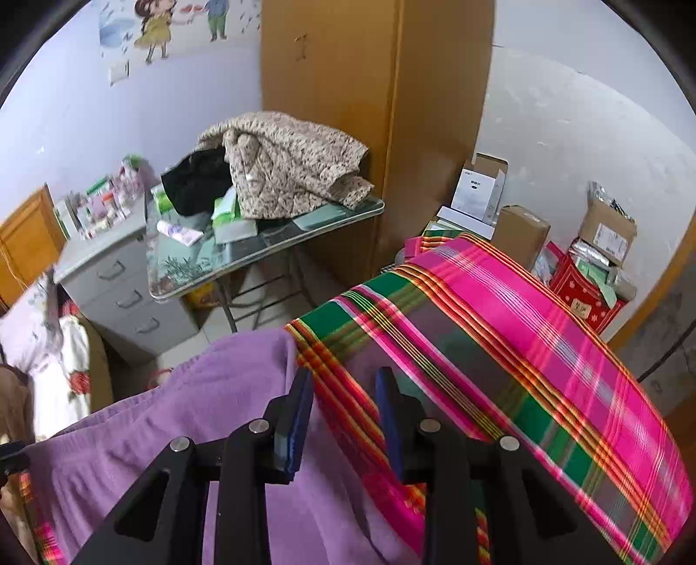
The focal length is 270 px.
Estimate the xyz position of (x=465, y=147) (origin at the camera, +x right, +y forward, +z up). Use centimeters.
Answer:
(47.7, 84.7, 62.8)

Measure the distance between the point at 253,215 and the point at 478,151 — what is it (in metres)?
0.967

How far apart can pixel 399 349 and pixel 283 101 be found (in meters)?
1.100

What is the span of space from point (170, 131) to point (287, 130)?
79.0cm

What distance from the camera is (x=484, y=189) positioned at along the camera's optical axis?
852 mm

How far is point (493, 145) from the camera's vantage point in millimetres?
821

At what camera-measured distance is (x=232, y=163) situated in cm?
48.6

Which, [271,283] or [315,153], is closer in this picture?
[315,153]

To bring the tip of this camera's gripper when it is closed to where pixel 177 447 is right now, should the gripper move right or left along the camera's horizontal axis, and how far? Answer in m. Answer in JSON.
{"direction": "left", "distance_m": 0.052}

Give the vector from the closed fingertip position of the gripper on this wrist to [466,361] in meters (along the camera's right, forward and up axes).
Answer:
(0.106, 0.086, -0.013)

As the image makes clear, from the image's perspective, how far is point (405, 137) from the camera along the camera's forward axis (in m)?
0.644

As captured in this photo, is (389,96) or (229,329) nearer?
(389,96)

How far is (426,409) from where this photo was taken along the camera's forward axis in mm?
187

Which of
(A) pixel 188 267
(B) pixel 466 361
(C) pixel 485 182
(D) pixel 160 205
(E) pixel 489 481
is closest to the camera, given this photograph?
(E) pixel 489 481

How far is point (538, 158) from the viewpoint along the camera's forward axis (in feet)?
2.266

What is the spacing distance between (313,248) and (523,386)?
1150 mm

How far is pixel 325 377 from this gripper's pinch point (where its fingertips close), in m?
0.079

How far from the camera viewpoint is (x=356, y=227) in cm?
91.5

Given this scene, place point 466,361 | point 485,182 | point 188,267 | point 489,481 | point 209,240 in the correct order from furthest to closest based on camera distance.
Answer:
1. point 485,182
2. point 209,240
3. point 188,267
4. point 466,361
5. point 489,481

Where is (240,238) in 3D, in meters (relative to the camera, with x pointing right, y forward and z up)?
(-0.224, 0.528, 0.143)

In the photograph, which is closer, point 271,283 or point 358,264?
point 358,264

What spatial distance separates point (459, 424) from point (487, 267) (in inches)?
8.09

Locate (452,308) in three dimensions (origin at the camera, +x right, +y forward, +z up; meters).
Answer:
(0.107, 0.252, -0.003)

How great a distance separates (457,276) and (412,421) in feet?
0.780

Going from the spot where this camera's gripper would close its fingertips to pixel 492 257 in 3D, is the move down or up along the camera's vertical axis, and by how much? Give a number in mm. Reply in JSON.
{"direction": "up", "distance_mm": 101}

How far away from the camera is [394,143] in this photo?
2.097 ft

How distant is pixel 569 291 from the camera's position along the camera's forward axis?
24.49 inches
